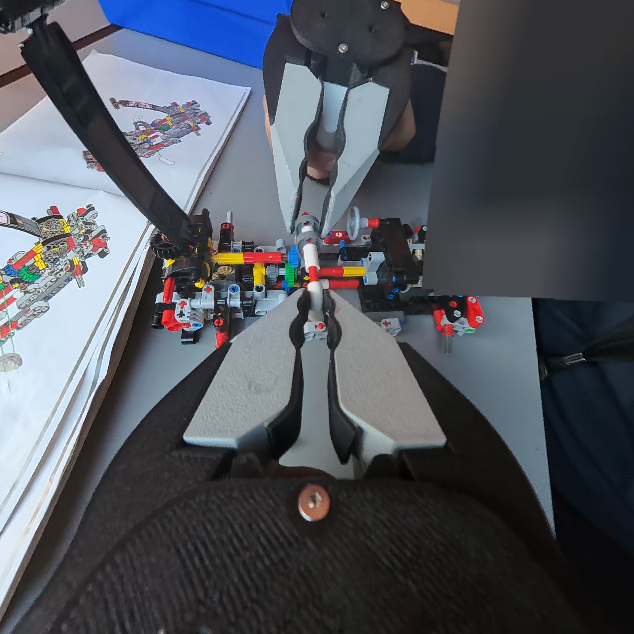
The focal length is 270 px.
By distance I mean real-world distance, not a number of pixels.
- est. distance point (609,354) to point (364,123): 26cm.
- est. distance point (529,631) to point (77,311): 22cm.
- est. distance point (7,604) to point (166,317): 13cm.
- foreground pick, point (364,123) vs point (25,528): Point (25,528).
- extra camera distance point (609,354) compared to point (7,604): 10cm.
